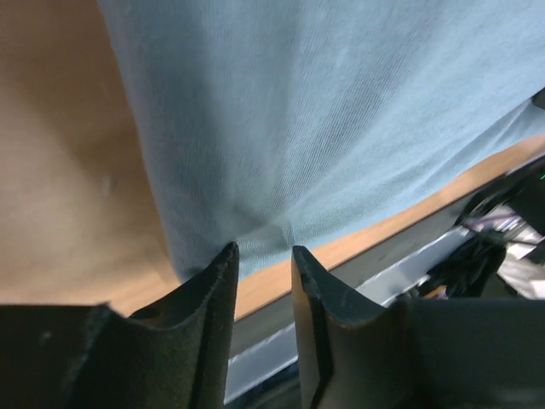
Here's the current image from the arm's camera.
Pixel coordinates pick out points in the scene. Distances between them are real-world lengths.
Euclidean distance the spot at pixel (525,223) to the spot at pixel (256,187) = 0.417 m
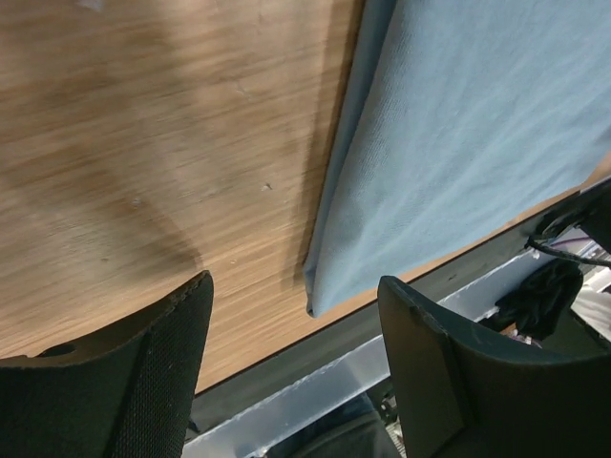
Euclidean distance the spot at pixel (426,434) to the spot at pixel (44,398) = 0.084 m
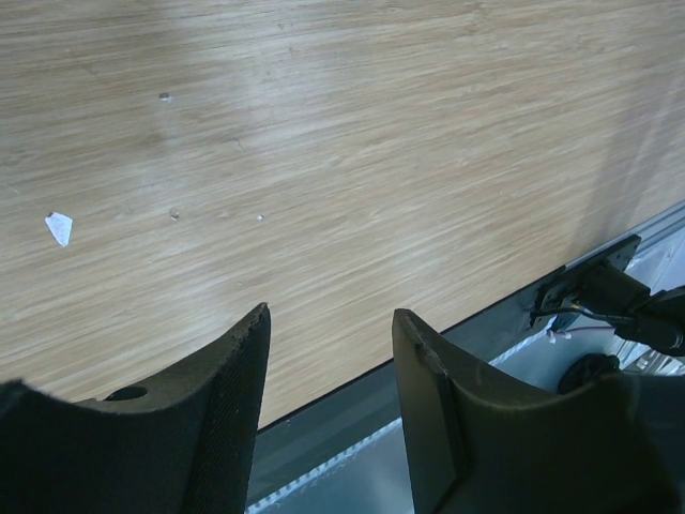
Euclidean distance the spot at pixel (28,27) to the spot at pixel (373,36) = 0.140 m
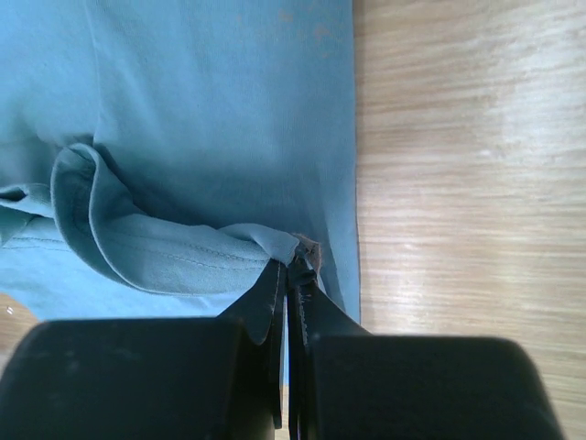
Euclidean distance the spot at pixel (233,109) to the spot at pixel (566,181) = 0.136 m
